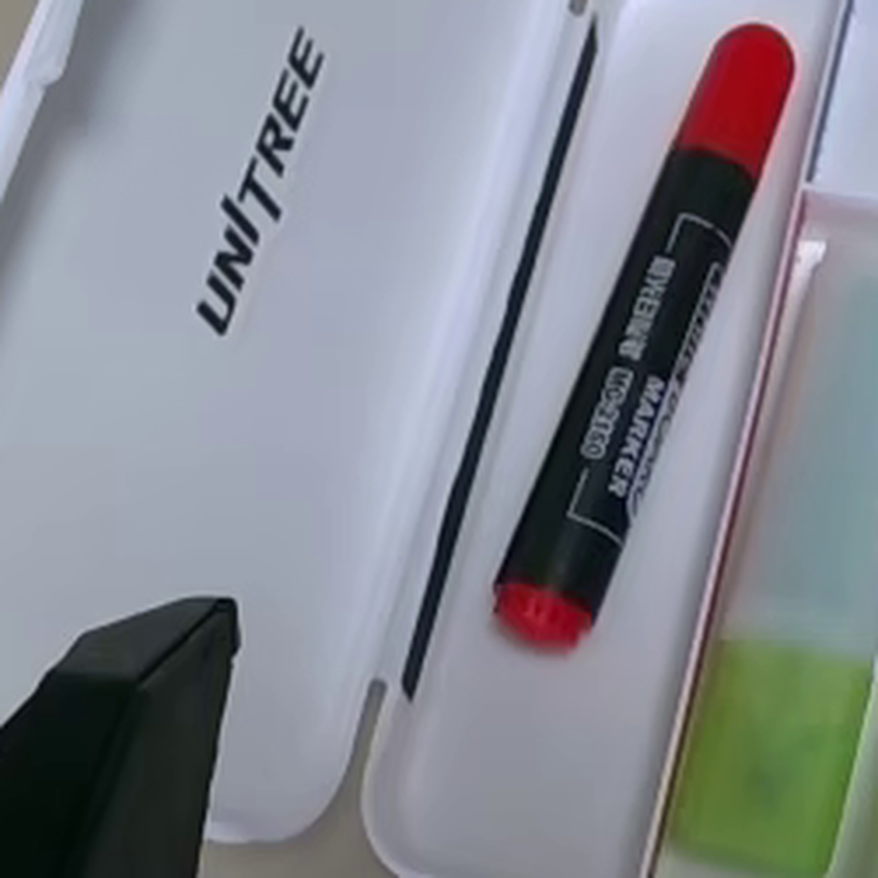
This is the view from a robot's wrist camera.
How wide does the black marker at (571, 540) measure? Report lengths in cm. Reply in plain English.
Answer:
Best guess: 1.7 centimeters.
How far back from the lens is the black marker at (571, 540)? Report lengths in cm. Reply in plain English.
Answer:
Maybe 22.9 centimeters.
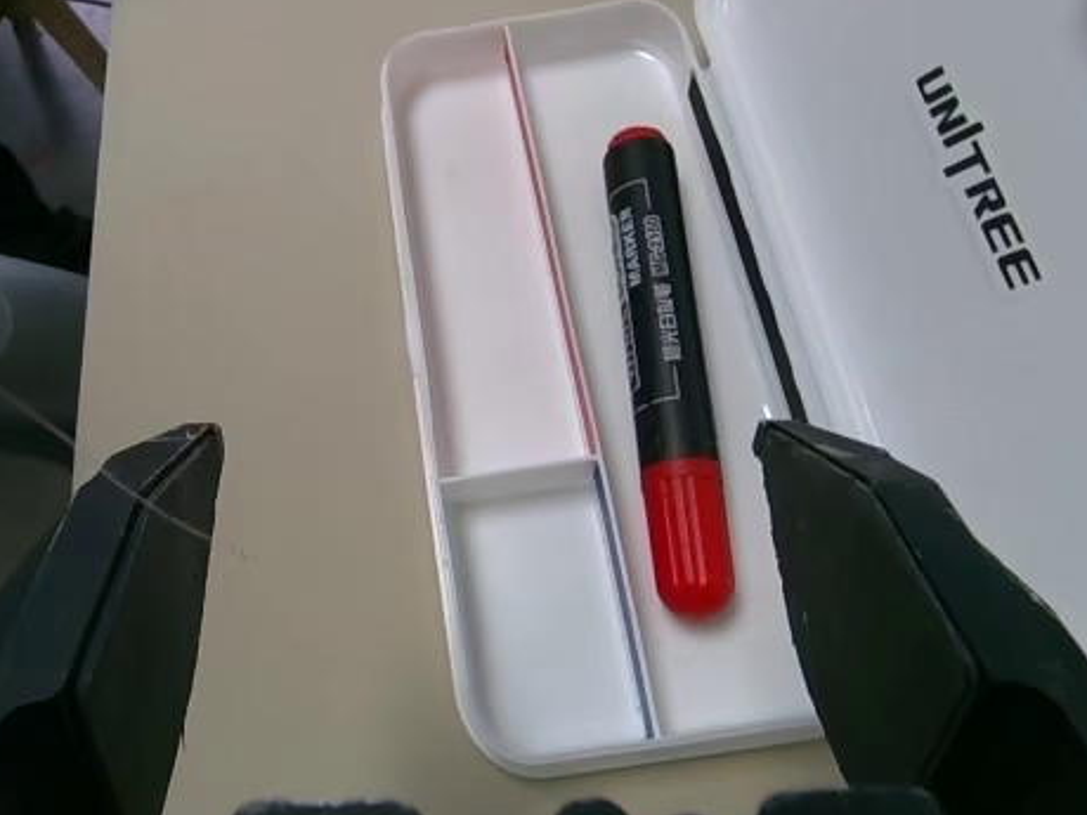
How wide does the marker at (660, 322) measure? Report lengths in cm. Reply in plain English.
Answer:
Best guess: 1.7 centimeters.
How far back from the lens is the marker at (660, 322)? Report lengths in cm. Reply in plain English.
Answer:
Maybe 21.6 centimeters.
